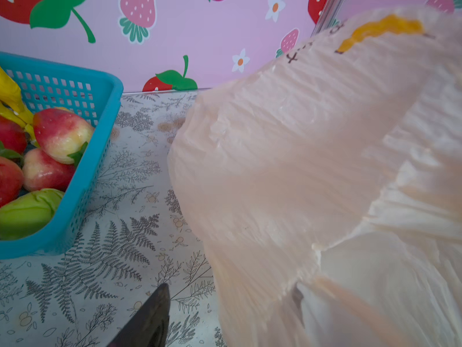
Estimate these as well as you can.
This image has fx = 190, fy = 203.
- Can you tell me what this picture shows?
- A crinkled, whitish plastic bag fills much of the view, next to a blue basket of fruit-like items on a leaf-patterned surface.
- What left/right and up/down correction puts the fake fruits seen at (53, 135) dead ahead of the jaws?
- left: 0.212 meters and up: 0.031 meters
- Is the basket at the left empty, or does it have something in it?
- It has fruit-like items in it.
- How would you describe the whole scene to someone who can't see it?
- A large pale, thin plastic bag takes up the right side, resting over a light surface printed with fern-like leaves. On the left is a blue basket holding red, yellow and green fruit-like items. Behind them is a pink backdrop decorated with strawberries, cherries and white flowers, and a dark shape pokes in at the bottom edge.
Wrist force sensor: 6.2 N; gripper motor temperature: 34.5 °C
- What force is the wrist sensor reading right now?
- The wrist force sensor reads 6.2 N.
